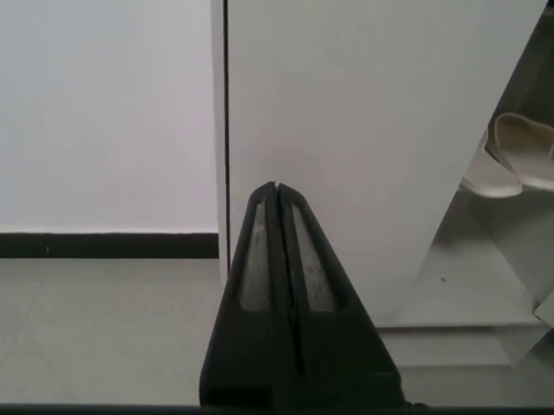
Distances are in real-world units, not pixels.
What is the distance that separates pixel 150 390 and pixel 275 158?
1.565ft

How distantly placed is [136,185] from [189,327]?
29.0cm

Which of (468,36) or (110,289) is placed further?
(110,289)

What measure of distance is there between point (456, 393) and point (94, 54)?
0.805 meters

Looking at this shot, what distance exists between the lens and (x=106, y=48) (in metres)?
0.548

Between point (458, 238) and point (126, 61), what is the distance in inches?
25.83

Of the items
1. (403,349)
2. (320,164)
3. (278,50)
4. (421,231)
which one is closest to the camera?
(278,50)

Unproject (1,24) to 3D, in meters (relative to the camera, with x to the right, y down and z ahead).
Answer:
(-0.397, -0.264, 0.514)

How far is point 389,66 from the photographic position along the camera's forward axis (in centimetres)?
32.4

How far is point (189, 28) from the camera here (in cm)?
54.3

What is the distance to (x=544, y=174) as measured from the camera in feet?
1.648

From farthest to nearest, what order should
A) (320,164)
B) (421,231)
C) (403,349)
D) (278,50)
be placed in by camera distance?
(403,349)
(421,231)
(320,164)
(278,50)

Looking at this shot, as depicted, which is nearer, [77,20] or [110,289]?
[77,20]

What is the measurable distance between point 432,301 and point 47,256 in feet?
2.492

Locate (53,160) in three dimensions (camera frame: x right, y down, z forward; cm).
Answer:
(-40.7, -8.5, 65.5)

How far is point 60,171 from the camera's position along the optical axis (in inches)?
26.39

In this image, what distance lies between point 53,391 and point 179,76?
55.6cm

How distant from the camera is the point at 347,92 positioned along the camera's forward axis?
33.4 cm

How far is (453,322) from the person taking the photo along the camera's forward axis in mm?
600

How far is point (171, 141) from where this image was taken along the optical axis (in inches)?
25.69

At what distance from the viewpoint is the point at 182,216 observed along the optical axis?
760mm

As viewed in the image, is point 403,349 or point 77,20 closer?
point 77,20

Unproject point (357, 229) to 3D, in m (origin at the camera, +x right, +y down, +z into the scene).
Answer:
(0.090, 0.026, 0.443)
